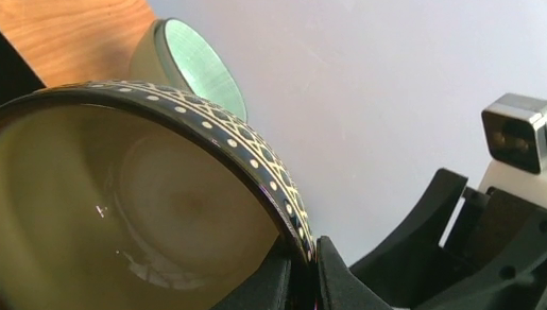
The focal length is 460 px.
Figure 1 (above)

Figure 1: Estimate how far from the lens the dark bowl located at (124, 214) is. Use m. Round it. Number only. 0.17
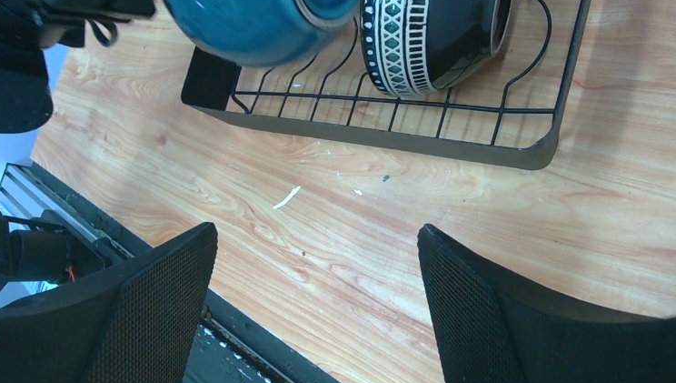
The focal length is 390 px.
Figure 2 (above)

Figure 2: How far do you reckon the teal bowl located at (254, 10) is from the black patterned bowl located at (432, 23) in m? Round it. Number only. 0.09
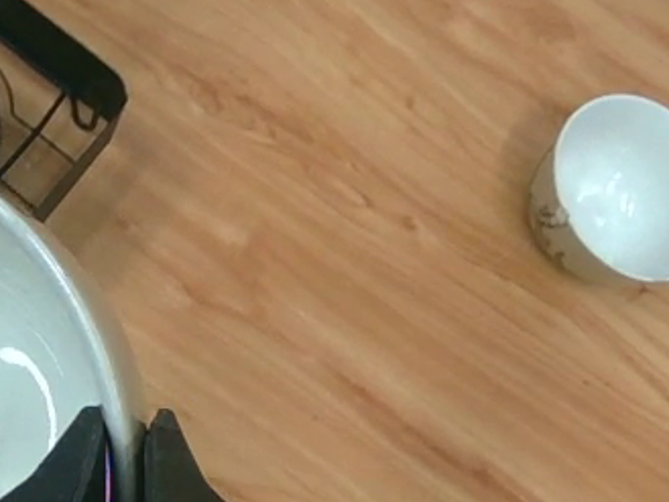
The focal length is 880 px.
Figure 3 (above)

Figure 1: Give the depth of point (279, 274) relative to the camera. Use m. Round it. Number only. 0.10
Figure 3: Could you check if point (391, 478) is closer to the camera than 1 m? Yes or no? yes
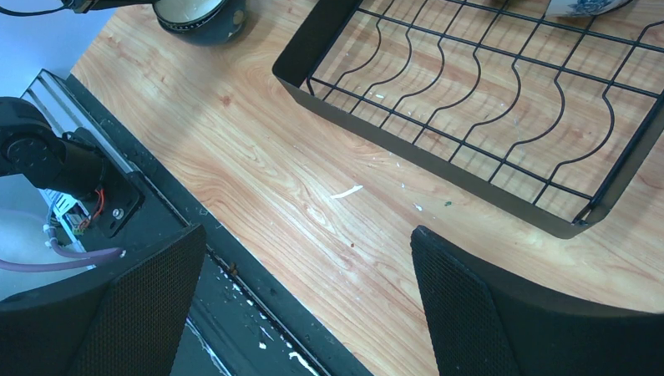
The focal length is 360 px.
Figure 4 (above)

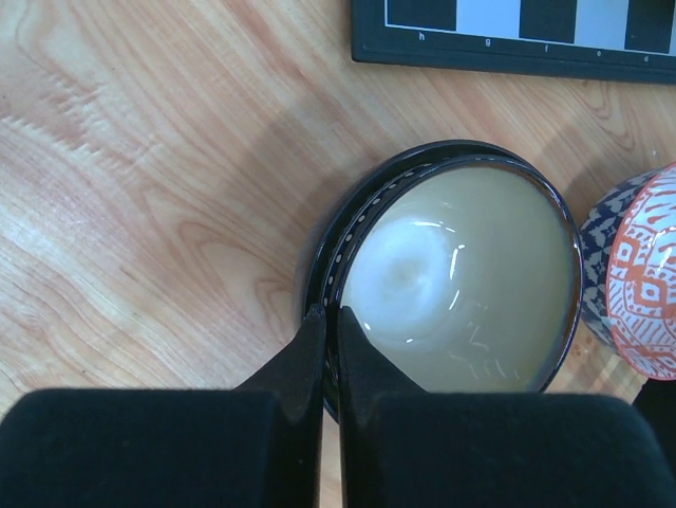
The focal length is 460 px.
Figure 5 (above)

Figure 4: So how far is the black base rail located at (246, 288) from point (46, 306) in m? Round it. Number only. 0.32
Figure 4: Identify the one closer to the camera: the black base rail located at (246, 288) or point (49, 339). point (49, 339)
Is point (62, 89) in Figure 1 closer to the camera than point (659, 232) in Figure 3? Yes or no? yes
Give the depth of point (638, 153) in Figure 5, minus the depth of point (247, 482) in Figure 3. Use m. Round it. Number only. -0.20
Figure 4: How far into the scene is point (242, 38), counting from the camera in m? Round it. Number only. 0.47
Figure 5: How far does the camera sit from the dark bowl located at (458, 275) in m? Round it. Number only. 0.20
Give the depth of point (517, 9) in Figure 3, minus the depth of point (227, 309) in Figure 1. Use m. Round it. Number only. 0.57
